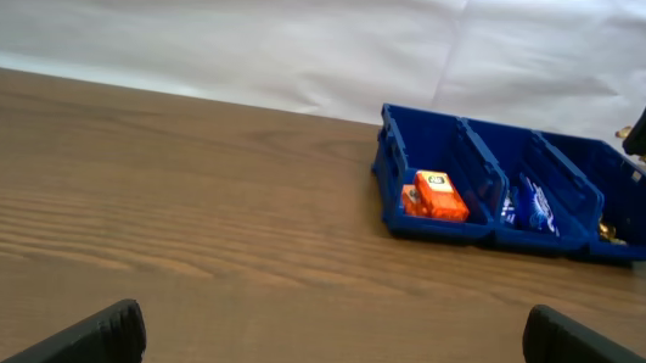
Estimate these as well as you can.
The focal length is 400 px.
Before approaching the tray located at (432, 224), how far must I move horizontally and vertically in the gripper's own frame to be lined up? right 8.4cm / down 12.8cm
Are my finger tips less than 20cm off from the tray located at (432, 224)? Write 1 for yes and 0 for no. 0
